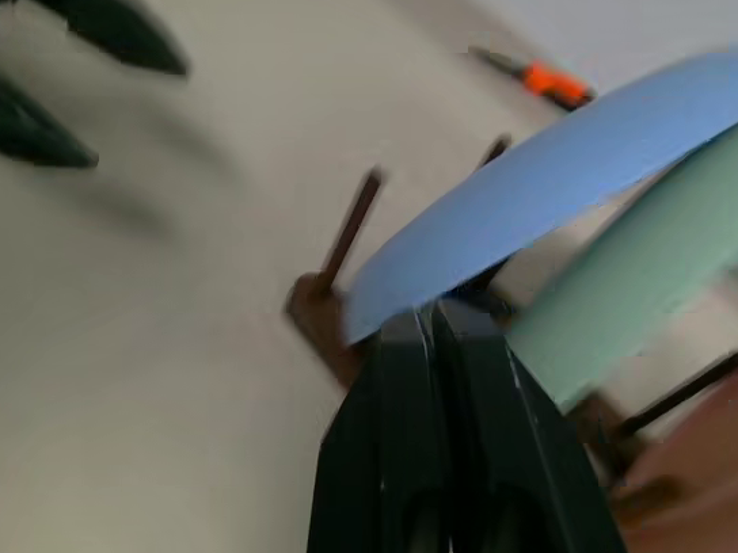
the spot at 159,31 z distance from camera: 0.230m.
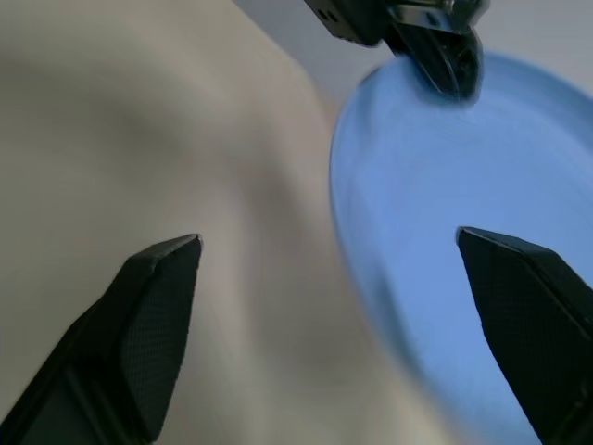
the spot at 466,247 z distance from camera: 0.098m.
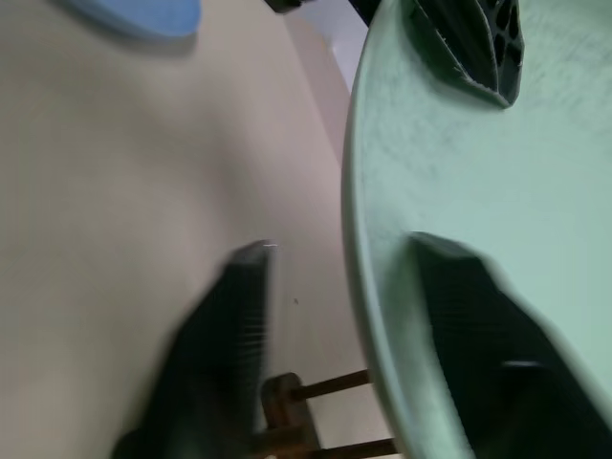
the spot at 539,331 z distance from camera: 0.068m.
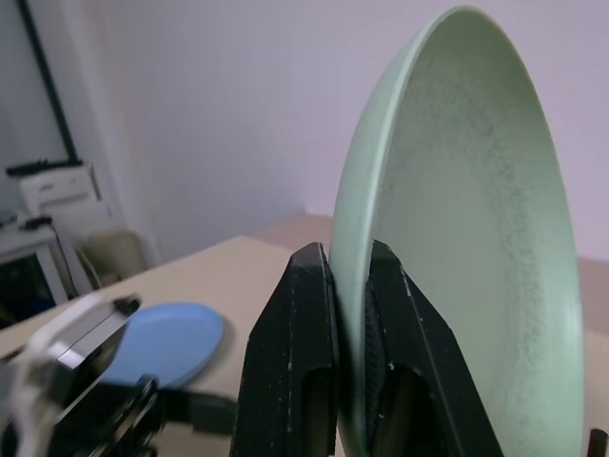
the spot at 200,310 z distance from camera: 0.506m.
